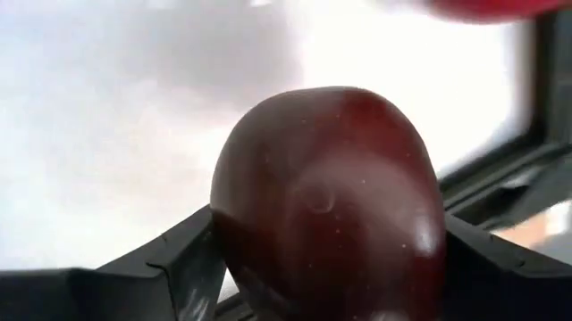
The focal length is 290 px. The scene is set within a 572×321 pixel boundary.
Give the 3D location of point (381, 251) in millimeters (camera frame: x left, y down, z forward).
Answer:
(-20, 19, 63)

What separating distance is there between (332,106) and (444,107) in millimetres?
162

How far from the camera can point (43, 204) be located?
169 mm

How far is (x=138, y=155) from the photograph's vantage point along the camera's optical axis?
16.7 centimetres

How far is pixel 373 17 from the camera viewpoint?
0.152 meters

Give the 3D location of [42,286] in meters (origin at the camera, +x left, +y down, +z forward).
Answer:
(0.031, 0.015, 0.036)

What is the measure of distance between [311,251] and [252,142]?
0.101 ft

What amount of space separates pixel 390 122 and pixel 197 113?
0.117 m

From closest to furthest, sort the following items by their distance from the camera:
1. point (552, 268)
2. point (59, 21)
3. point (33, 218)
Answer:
1. point (552, 268)
2. point (59, 21)
3. point (33, 218)

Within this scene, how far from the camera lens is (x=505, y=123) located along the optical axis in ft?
0.731

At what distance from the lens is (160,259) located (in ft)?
0.207

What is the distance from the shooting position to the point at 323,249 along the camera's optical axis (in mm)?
64

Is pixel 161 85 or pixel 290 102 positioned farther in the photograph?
pixel 161 85

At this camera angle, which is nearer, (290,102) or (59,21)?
(290,102)

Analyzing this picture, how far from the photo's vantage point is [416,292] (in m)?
0.067

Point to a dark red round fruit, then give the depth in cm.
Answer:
(330, 201), 6.4 cm

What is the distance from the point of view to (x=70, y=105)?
0.143m

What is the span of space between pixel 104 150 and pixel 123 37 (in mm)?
64
